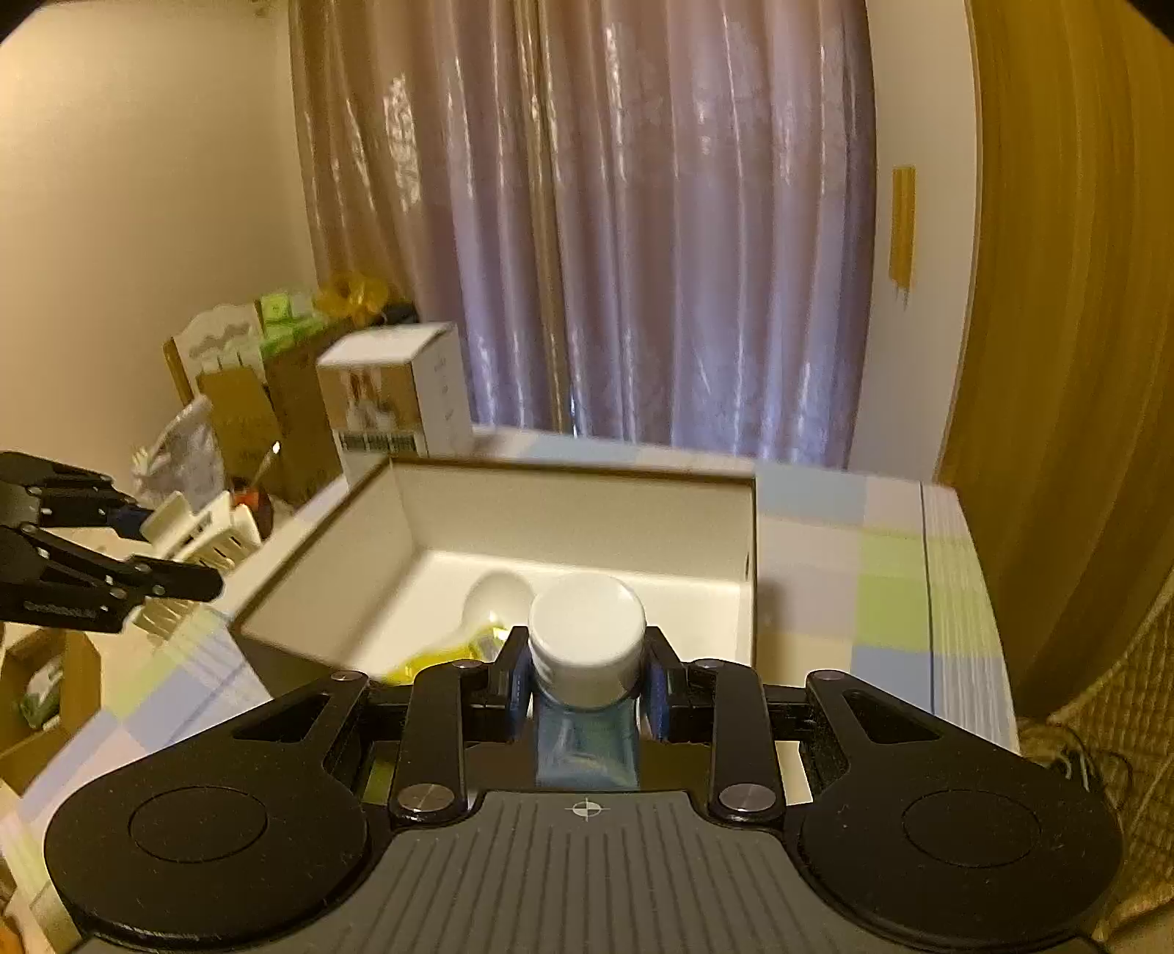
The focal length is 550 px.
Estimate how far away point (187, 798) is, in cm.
4.6
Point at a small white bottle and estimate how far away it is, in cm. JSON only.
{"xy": [588, 621], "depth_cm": 11.2}
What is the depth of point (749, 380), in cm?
149.1
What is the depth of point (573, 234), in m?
1.391
